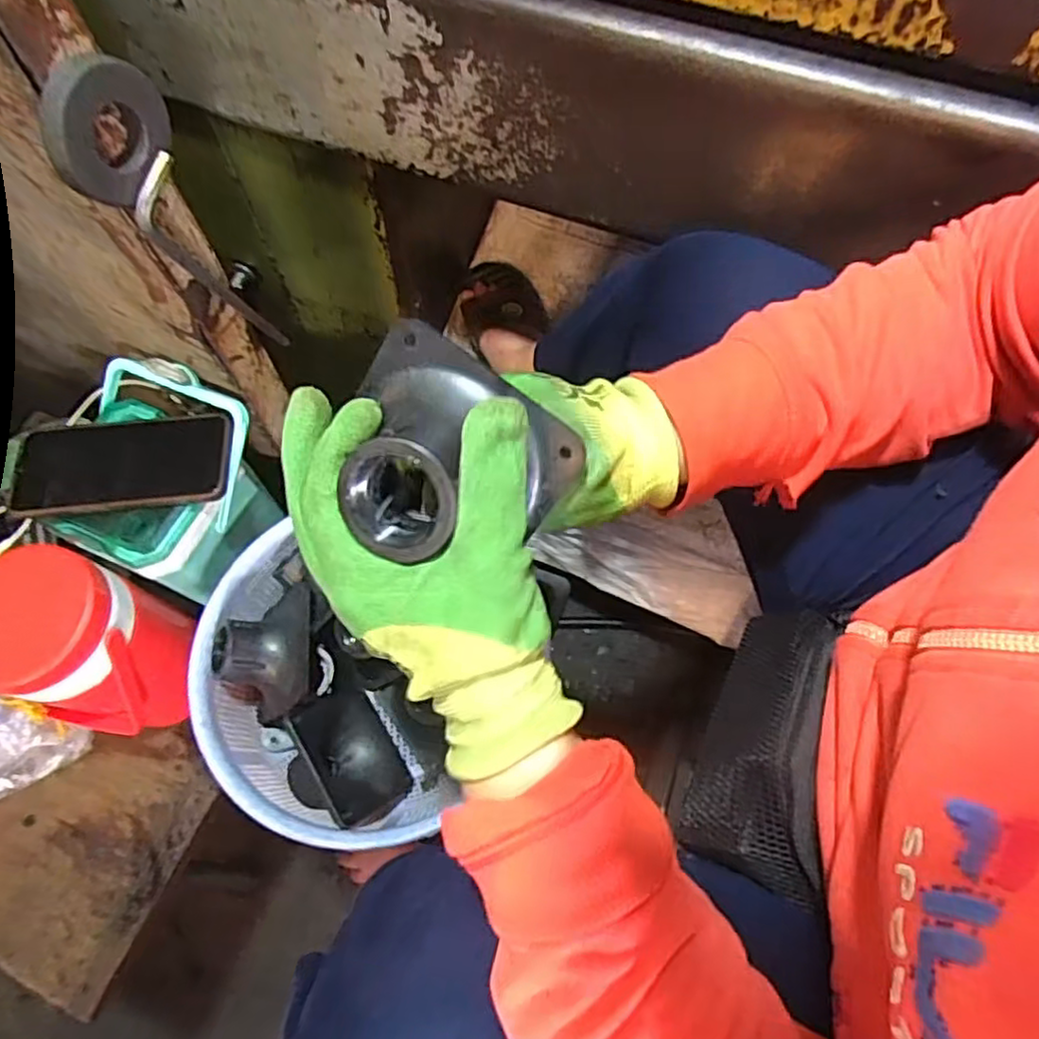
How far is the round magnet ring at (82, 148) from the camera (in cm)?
35.3
